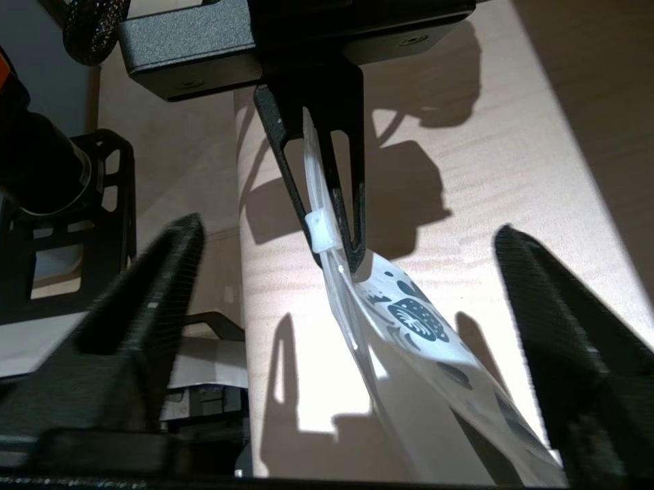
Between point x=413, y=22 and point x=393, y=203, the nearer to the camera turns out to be point x=413, y=22.
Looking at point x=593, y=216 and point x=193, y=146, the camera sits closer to point x=593, y=216.
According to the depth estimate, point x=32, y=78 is 1197 millimeters from the camera.
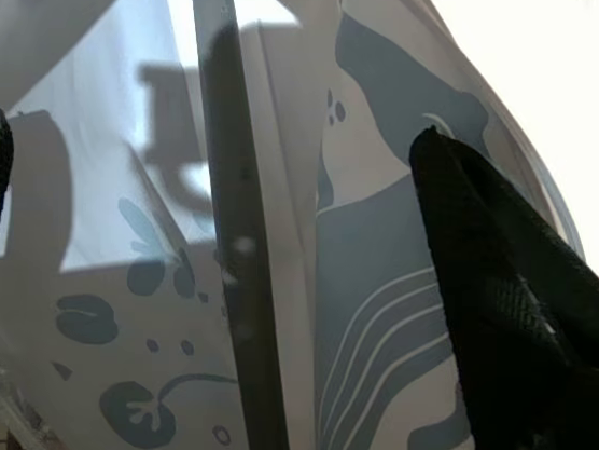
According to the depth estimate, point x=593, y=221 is 232 millimeters from the camera.
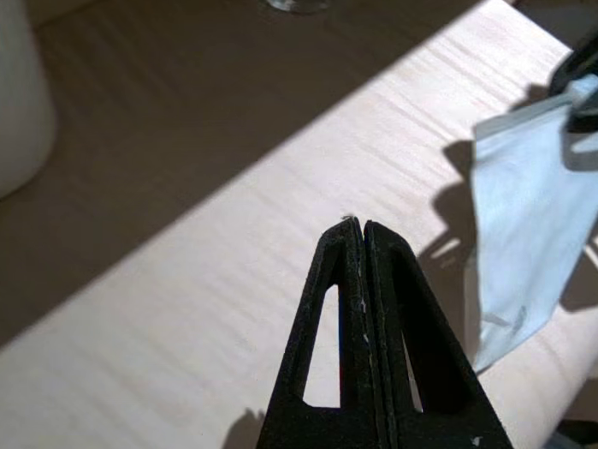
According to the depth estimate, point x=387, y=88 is 356 millimeters from the camera.
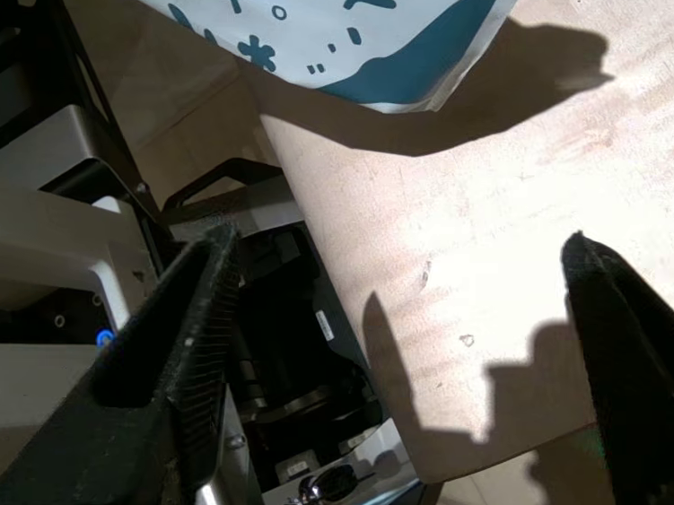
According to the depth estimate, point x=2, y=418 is 261 millimeters from the camera.
